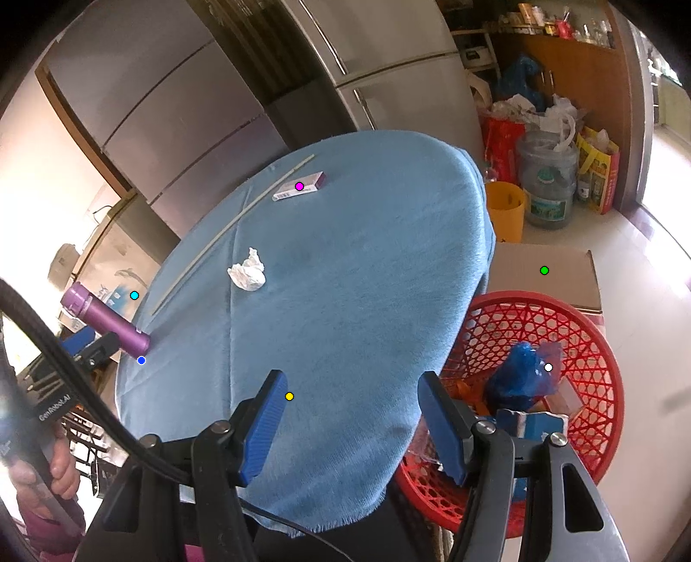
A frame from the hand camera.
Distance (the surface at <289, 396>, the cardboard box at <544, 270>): 42.1 cm
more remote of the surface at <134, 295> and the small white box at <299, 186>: the surface at <134, 295>
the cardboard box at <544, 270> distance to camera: 35.1 cm
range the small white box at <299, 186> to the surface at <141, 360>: 47.2 cm
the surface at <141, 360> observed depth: 40.7 cm
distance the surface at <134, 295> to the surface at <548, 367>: 154.9 cm
